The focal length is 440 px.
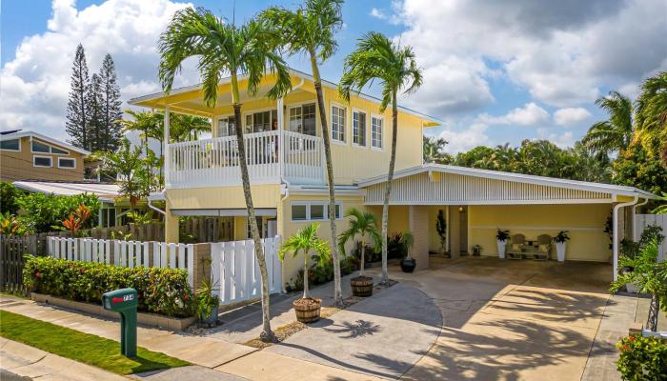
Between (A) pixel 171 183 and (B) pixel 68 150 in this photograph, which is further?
(B) pixel 68 150

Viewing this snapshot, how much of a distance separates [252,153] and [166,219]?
4.34 m

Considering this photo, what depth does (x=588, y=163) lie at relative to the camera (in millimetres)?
29000

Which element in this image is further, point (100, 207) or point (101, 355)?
point (100, 207)

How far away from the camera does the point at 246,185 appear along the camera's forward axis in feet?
26.4

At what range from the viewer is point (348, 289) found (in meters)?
11.6

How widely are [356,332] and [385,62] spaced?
20.8 ft

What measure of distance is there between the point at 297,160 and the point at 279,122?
1487mm

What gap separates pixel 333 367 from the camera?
680cm

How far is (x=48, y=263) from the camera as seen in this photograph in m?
11.0

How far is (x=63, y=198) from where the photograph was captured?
581 inches

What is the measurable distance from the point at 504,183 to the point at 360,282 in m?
5.14

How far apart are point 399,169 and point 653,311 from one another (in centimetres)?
1222

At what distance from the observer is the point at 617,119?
26172 mm

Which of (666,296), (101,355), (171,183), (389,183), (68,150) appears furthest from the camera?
(68,150)

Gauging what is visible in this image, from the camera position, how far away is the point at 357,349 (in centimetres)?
754

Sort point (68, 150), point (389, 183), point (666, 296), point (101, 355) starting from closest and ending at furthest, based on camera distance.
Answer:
point (666, 296) → point (101, 355) → point (389, 183) → point (68, 150)

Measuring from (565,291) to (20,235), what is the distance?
15.1 m

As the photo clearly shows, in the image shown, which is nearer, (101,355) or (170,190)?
(101,355)

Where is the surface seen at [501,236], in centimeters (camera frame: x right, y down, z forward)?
(687, 189, 1808)

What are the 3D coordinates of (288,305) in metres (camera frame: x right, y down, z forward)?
(-1.06, 2.68, 10.32)

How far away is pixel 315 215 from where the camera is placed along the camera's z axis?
13.0 metres

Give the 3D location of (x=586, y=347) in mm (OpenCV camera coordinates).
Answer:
(4297, 2662, 7516)
